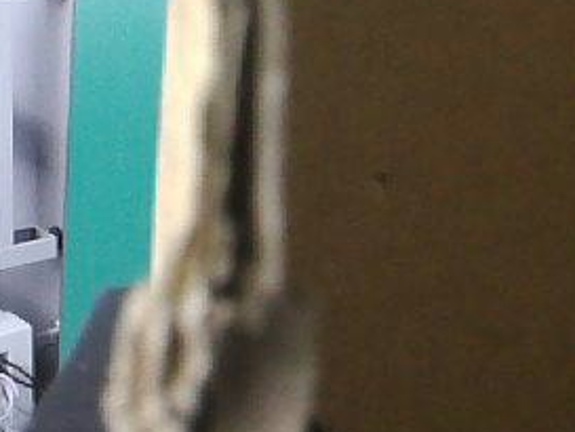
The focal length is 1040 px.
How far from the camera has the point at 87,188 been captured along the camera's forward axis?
1.789ft

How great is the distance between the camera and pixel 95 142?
533 mm

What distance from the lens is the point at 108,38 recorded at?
51.1 cm

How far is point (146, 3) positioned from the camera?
1.573 feet

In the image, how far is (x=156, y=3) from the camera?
1.553ft

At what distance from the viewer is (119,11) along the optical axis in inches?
19.62

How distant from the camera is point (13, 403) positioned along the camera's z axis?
2739mm
